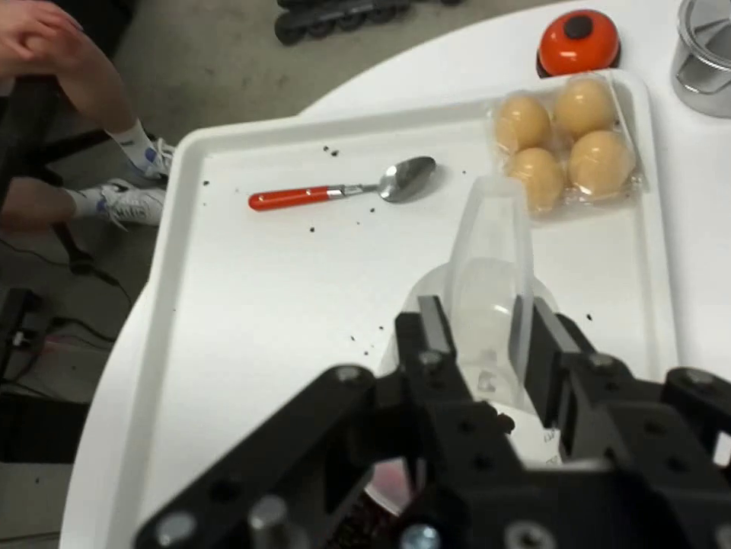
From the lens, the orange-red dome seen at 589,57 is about 47.2 cm away.
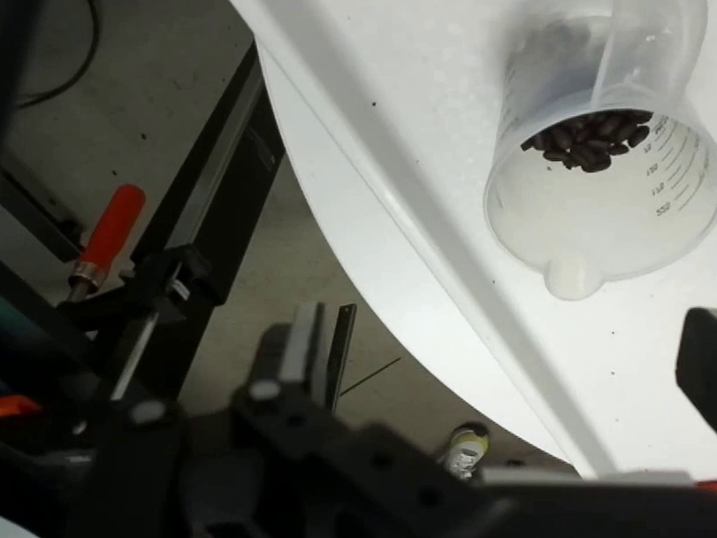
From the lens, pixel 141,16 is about 108.7 cm away.
